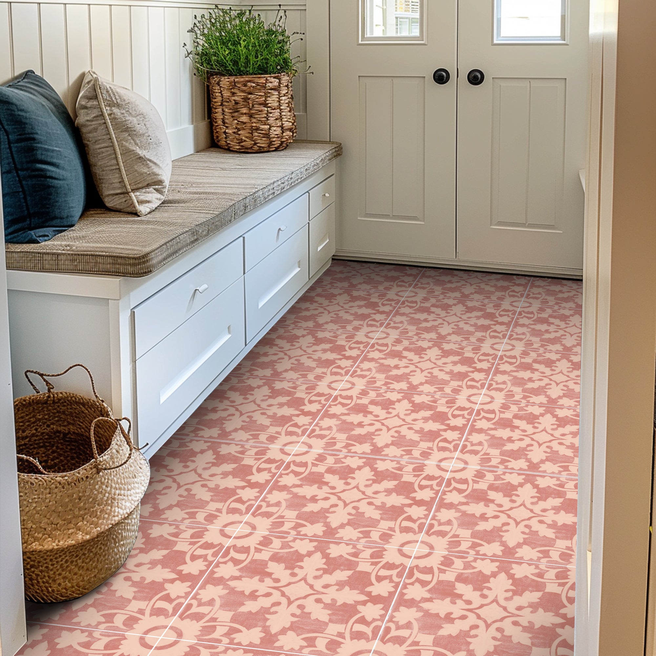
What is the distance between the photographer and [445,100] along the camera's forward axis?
3.83m

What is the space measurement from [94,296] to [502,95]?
240cm

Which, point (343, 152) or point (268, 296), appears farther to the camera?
point (343, 152)

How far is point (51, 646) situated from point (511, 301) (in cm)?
252

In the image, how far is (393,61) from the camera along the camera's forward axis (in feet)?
12.7

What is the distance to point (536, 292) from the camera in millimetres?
3787

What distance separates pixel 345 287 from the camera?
3865 mm

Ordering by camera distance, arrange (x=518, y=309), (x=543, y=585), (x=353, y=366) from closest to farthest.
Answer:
(x=543, y=585)
(x=353, y=366)
(x=518, y=309)

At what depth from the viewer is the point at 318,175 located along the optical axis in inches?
144

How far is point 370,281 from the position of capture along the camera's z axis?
12.9 feet

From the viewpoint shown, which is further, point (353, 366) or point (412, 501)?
point (353, 366)

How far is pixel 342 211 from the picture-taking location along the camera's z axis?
4.14 m

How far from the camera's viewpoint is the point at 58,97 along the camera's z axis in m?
2.44

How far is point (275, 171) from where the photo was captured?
10.3ft

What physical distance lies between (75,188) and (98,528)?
3.19ft

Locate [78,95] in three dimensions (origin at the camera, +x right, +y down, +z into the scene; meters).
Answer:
(-0.76, -0.71, 2.65)

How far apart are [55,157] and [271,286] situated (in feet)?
3.48

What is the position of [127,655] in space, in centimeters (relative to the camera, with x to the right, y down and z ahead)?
(-37, 61, 161)

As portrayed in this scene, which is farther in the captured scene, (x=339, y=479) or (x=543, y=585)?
(x=339, y=479)

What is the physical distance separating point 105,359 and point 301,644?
2.53 ft

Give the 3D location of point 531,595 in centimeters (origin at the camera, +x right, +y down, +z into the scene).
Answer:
(42, 55, 178)

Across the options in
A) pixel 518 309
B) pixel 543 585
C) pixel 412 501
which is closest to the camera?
pixel 543 585

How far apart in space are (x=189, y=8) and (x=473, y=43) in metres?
1.21
